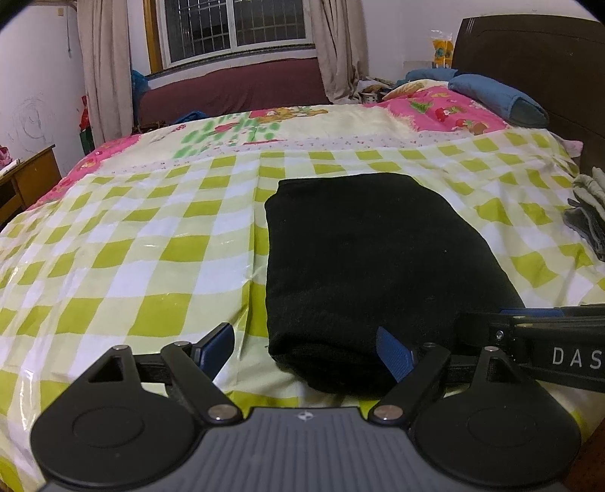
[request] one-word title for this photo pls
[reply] Bedroom
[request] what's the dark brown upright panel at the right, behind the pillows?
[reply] It looks like the bed's headboard.
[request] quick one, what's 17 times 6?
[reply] It's 102
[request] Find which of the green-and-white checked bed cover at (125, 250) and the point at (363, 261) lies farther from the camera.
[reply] The green-and-white checked bed cover is the more distant one.
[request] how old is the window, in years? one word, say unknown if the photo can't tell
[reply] Unknown
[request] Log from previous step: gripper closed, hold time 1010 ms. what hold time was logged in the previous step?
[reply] The logged hold time was 1010 ms.
